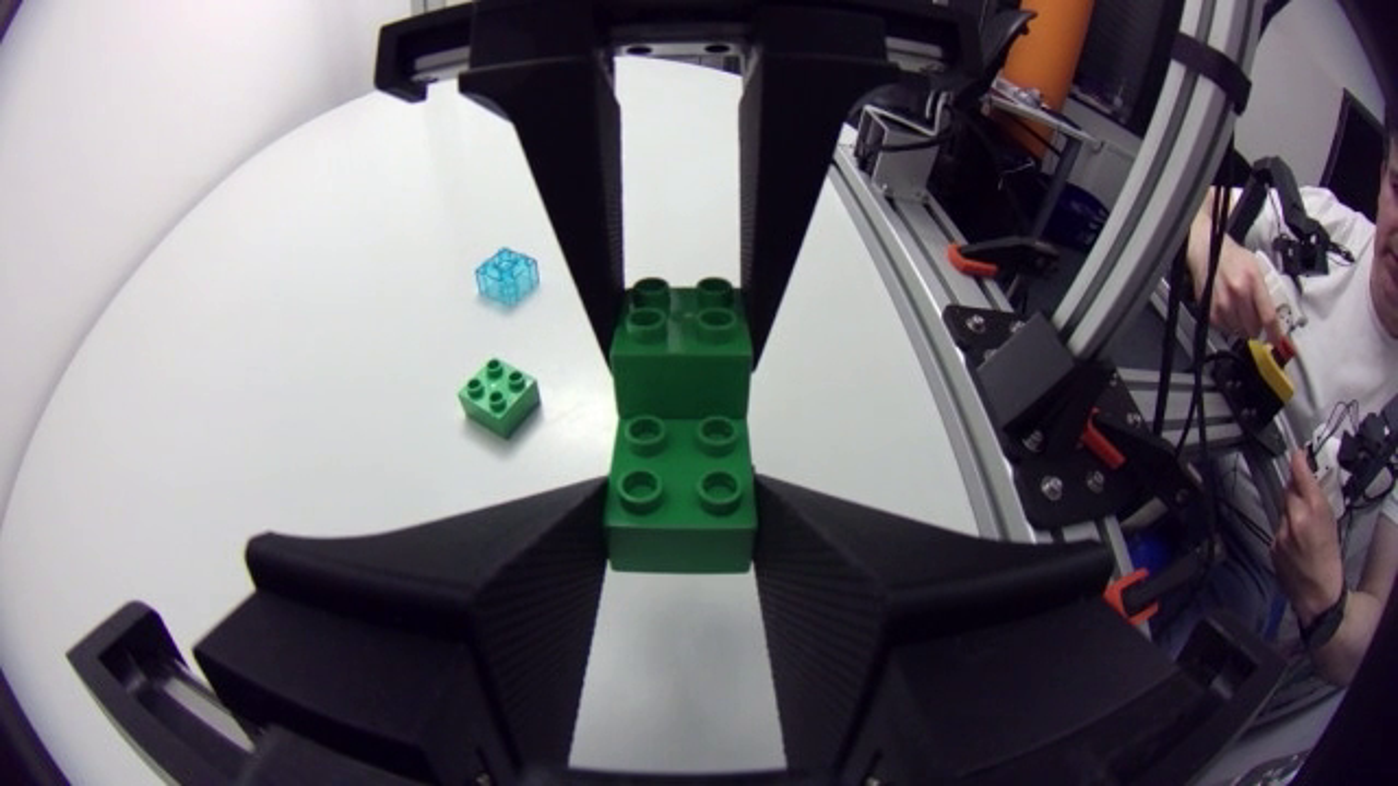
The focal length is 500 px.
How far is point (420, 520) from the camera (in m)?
0.21
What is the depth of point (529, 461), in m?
0.24
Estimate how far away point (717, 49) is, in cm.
11.1
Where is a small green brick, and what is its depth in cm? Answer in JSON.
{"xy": [501, 394], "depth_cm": 24.3}
